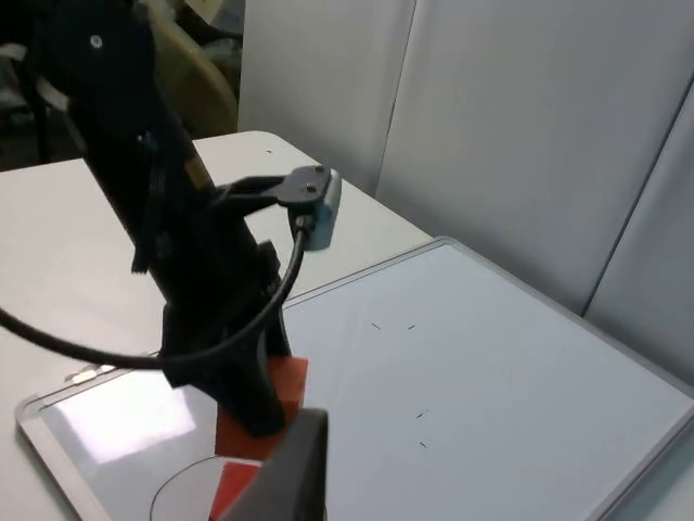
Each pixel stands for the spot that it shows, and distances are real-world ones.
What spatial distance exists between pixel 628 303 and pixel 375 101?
475mm

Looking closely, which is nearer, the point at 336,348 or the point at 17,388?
the point at 17,388

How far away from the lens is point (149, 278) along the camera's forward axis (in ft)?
2.48

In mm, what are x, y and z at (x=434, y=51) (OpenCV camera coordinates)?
(120, -311, 908)

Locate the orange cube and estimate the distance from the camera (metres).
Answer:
(291,382), 0.425 metres

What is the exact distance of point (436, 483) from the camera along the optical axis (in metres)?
0.57

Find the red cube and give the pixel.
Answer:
(233, 488)

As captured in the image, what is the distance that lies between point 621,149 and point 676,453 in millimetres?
331

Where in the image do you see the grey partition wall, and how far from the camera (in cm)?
(521, 130), 84.1 cm

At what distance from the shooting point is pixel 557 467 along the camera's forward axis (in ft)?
2.01

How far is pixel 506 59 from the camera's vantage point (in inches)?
32.58

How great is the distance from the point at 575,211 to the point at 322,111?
0.48m

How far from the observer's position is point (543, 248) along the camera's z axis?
86.2cm

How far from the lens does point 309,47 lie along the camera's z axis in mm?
1092

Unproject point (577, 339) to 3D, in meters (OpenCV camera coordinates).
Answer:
(0.272, 0.070, 0.781)

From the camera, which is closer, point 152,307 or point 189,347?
point 189,347

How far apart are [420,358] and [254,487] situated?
63.0 cm

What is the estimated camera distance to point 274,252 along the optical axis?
1.319ft

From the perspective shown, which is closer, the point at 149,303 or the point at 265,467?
the point at 265,467

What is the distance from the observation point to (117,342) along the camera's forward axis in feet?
2.18
